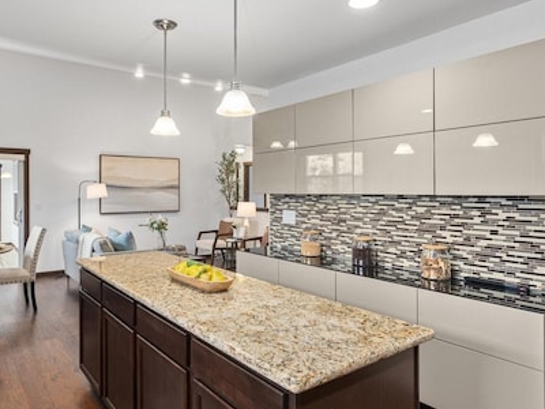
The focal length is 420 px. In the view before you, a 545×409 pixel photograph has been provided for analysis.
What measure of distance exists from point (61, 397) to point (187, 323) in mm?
1786

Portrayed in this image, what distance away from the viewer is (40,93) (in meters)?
6.31

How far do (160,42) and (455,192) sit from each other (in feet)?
7.12

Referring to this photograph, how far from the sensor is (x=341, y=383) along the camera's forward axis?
1.36 m

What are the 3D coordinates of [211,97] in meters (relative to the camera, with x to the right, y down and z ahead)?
(-1.23, -2.14, 8.31)

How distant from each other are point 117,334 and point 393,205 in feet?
6.85

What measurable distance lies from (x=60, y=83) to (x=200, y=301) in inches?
237

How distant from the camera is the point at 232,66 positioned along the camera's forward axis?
11.4ft

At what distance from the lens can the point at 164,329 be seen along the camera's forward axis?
1828 millimetres

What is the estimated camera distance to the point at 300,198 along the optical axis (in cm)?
398

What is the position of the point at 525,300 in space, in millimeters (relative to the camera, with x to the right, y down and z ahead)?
(1288, 491, 2296)

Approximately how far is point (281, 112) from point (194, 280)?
2.04 metres

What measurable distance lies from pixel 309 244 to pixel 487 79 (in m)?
1.84

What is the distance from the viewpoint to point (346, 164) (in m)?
3.19

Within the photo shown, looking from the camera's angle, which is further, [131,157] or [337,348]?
[131,157]

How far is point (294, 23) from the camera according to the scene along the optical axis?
2.65 m

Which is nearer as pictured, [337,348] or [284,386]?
[284,386]

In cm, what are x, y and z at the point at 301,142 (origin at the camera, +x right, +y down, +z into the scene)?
(23, -52, 355)

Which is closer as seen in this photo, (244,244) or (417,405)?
(417,405)

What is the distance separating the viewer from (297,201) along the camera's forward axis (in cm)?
402

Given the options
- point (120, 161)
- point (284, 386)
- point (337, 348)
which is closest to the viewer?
point (284, 386)

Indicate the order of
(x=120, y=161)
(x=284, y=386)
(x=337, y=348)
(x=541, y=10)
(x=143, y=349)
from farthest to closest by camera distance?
1. (x=120, y=161)
2. (x=541, y=10)
3. (x=143, y=349)
4. (x=337, y=348)
5. (x=284, y=386)

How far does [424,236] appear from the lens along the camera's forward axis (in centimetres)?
298
